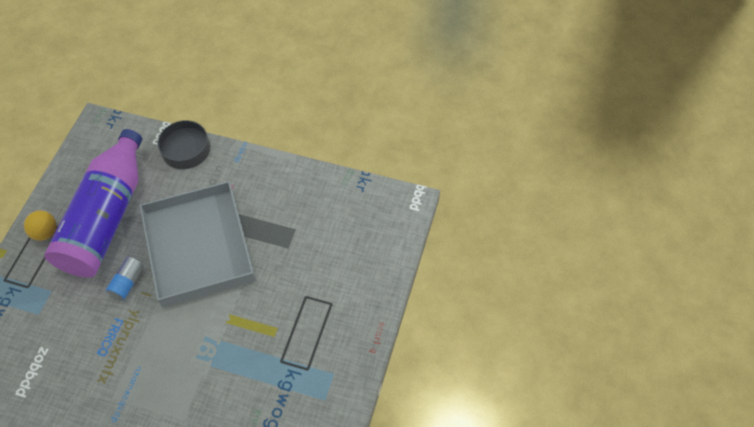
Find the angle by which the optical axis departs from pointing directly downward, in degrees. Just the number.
30
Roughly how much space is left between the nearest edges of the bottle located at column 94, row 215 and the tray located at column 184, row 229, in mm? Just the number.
16
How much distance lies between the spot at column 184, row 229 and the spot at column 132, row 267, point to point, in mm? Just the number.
89
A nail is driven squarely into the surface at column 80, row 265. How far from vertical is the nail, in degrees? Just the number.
90
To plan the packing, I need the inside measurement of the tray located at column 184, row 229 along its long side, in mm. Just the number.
142
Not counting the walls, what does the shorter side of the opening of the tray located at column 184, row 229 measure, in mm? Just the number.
118
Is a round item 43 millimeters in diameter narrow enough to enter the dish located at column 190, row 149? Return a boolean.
true
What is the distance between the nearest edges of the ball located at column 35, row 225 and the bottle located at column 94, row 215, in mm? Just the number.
19
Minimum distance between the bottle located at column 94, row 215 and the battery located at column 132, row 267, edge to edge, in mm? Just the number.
22
